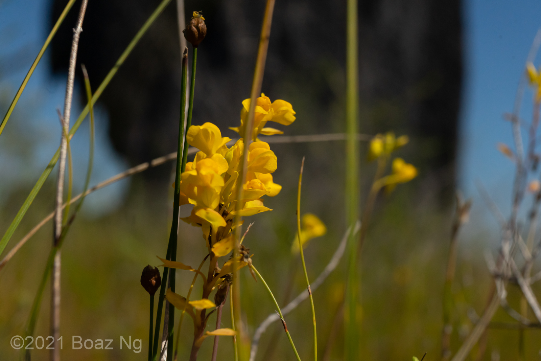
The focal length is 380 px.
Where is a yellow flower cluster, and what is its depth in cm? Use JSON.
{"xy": [224, 175], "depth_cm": 8.5}
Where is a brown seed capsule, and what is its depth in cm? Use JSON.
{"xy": [195, 29], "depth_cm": 7.6}
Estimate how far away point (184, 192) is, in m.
0.08
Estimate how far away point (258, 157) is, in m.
0.08
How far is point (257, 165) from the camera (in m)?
0.08
